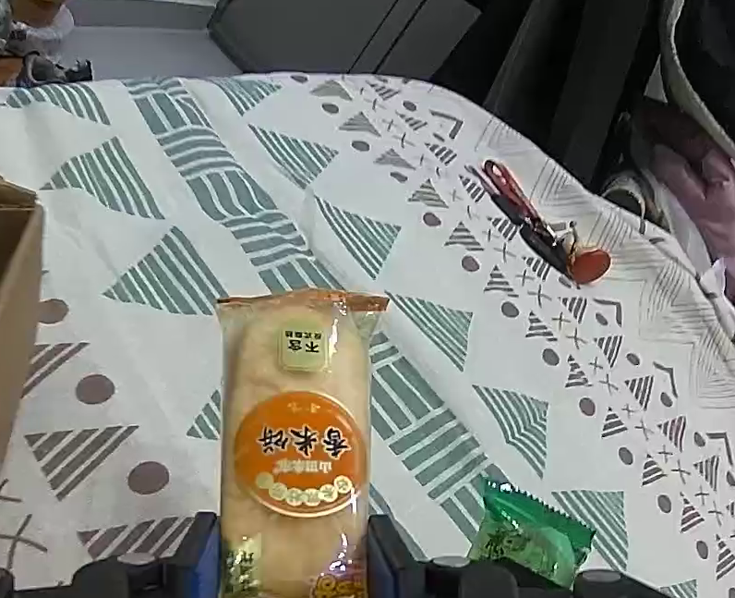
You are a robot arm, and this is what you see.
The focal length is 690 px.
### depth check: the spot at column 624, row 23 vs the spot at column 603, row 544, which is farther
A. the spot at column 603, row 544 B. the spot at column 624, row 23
B.

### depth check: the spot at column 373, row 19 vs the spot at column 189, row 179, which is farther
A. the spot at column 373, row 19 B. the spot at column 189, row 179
A.

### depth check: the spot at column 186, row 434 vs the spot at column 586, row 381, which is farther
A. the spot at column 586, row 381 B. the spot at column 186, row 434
A.

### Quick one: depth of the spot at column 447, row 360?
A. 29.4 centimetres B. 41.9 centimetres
B.

